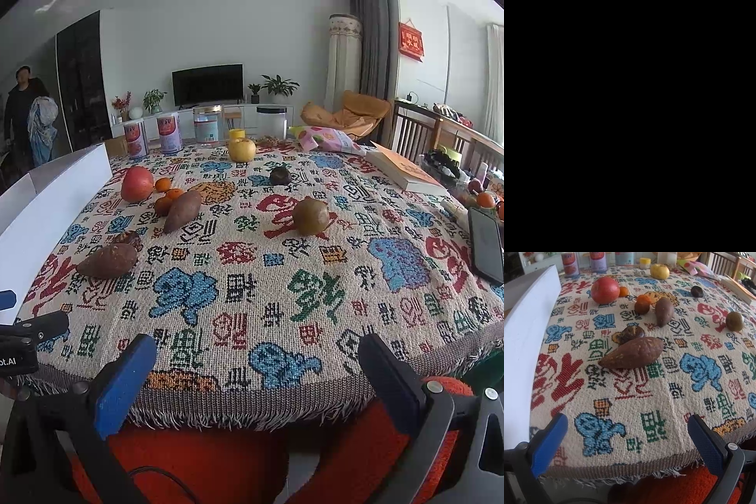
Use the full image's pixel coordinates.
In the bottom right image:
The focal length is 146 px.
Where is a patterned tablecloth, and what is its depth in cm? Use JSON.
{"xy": [652, 405], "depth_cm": 17.5}
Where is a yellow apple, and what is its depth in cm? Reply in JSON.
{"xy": [660, 271], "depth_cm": 38.1}
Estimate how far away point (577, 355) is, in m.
0.224
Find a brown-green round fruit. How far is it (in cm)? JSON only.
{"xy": [734, 321], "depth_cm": 24.0}
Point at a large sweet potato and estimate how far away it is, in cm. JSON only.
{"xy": [631, 356], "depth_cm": 18.1}
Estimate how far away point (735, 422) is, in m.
0.154
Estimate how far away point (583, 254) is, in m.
1.860
